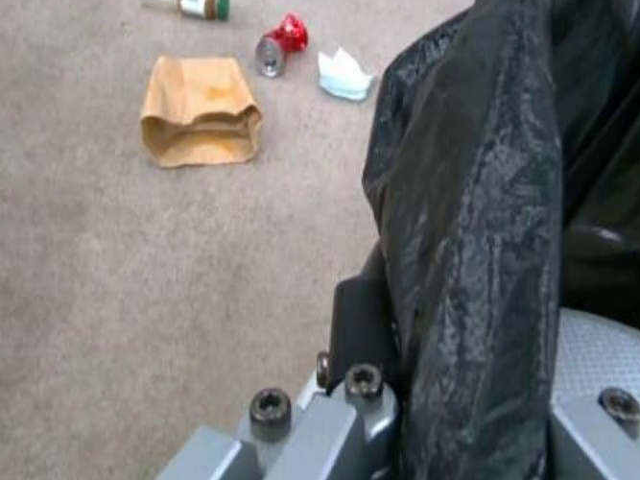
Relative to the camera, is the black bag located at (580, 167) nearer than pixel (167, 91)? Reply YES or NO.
YES
